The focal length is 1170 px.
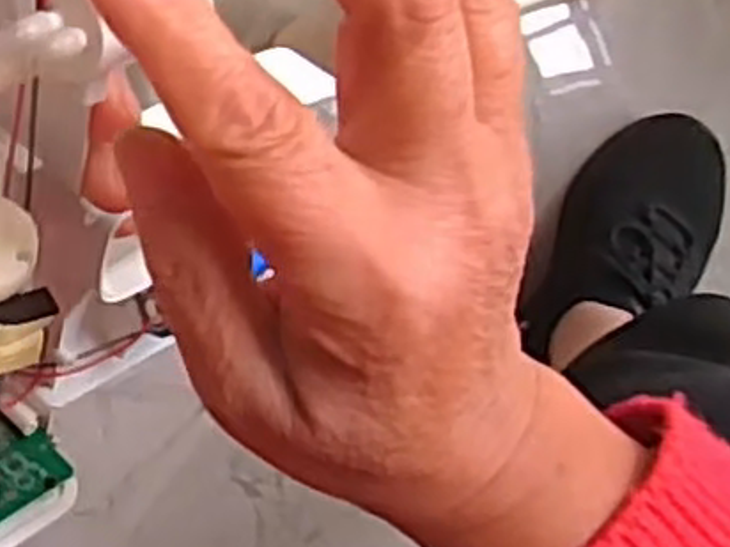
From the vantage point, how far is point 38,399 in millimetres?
337

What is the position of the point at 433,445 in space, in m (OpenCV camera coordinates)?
(0.013, 0.035, 0.242)

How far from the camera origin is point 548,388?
0.278 metres

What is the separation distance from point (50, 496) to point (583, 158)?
22.21 inches

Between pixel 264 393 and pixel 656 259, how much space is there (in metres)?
0.565

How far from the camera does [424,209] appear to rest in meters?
0.214

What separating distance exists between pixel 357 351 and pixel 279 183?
3.5cm

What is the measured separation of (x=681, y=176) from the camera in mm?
786

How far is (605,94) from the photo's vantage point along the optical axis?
2.676 feet

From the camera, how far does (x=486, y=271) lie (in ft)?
0.745

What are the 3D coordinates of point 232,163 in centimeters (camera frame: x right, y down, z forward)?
(-2.3, -1.9, 19.9)

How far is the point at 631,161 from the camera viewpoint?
77.1 cm

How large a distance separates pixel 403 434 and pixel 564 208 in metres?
0.600

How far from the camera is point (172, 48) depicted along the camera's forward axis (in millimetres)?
193

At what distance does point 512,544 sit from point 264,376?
0.247ft

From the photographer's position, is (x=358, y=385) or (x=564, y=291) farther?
(x=564, y=291)

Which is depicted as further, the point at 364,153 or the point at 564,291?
the point at 564,291

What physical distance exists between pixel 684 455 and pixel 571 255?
49.7 centimetres

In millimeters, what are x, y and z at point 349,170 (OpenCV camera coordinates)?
(-3, -18, 208)

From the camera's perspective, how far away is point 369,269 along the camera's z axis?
0.208m
